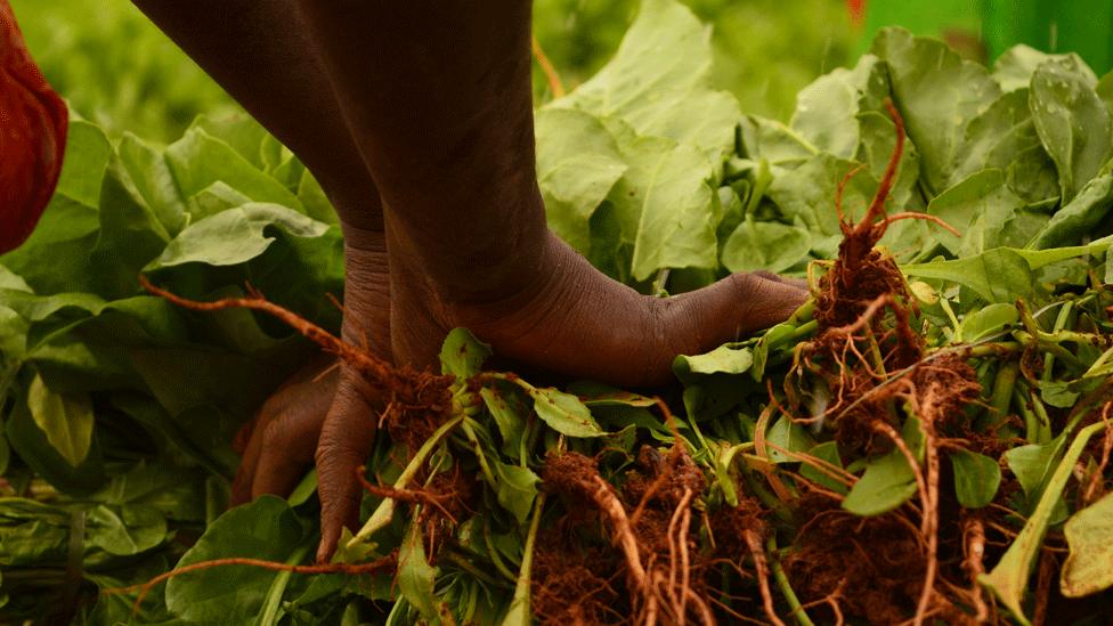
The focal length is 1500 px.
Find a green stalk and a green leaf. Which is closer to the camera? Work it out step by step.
Green stalk: at (401, 484), depth ≈ 58.3 cm
Green leaf: at (236, 236), depth ≈ 73.8 cm
Depths: 58.3 < 73.8
Closer to the camera: green stalk
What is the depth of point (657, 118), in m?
0.85
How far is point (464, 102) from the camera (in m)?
0.50
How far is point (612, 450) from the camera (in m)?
0.61
